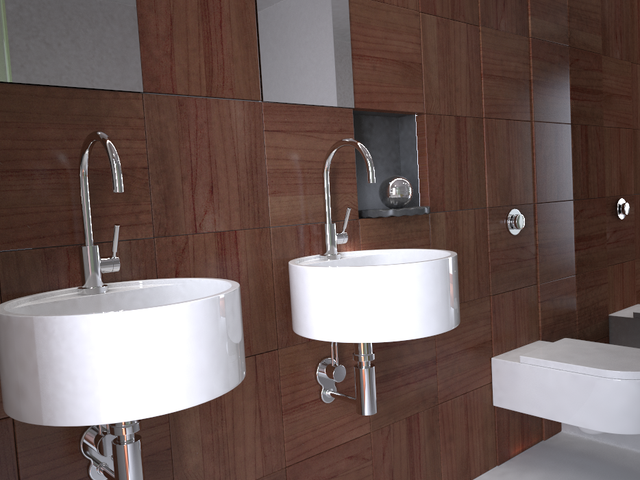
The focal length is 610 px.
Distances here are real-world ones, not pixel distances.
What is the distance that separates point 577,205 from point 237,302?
1.93 m

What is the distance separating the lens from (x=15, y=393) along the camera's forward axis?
94 cm

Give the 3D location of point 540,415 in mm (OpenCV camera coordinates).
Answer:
(751, 599, 2057)

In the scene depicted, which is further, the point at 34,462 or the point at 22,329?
the point at 34,462

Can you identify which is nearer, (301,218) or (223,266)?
(223,266)

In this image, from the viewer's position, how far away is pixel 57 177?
1223mm

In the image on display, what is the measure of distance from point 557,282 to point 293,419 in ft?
4.53

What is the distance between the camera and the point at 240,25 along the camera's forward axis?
4.91 feet

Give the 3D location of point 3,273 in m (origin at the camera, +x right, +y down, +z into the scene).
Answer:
(-0.60, 0.06, 1.16)

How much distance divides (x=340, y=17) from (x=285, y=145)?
1.37 feet

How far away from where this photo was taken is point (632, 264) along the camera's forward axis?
2.39 metres

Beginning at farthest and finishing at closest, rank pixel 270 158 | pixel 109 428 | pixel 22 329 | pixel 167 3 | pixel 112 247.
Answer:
pixel 270 158 > pixel 167 3 > pixel 112 247 > pixel 109 428 > pixel 22 329

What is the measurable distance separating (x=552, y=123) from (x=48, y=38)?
6.28 feet

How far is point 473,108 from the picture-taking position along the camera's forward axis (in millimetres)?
2109

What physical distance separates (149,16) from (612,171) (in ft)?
6.22

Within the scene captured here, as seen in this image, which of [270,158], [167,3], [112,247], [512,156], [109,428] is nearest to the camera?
[109,428]

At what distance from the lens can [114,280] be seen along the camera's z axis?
4.26 ft

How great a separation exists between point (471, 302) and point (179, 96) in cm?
124

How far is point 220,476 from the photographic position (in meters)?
1.47

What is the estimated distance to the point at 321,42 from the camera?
166 cm

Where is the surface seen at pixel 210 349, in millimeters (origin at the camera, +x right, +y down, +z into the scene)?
(-178, 178, 989)

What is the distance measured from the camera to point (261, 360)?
1.54 m

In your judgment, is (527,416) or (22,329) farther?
(527,416)
